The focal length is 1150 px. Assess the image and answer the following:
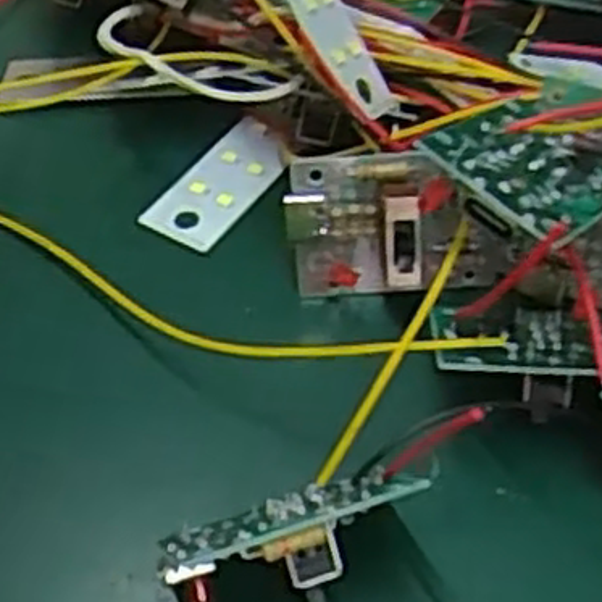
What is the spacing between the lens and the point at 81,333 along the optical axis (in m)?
0.201

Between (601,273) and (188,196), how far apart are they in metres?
0.080

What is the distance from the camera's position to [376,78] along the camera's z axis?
212 millimetres

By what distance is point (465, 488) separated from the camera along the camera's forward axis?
0.182 m

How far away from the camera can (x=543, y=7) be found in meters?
0.252

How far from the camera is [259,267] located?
213 millimetres

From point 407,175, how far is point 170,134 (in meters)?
0.065

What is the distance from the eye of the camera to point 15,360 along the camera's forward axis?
0.665 feet

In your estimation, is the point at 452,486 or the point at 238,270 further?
the point at 238,270

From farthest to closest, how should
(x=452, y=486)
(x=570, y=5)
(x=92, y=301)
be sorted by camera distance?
(x=570, y=5) > (x=92, y=301) > (x=452, y=486)

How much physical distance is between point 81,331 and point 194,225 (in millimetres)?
33

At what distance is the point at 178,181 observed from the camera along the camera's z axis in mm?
226

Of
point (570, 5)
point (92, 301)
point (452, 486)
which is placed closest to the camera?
point (452, 486)

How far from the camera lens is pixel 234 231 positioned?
22.0 cm

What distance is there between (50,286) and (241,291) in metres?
0.034

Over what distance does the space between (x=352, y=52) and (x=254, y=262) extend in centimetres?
4.2

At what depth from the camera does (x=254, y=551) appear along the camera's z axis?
0.500 feet

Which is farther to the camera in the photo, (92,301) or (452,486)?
(92,301)

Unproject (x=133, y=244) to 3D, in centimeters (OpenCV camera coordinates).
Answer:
(-3.2, -1.1, 22.1)

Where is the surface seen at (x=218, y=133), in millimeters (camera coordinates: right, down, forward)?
(-17, -35, 237)

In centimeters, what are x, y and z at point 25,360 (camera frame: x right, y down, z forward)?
(-4.8, 1.0, 20.2)
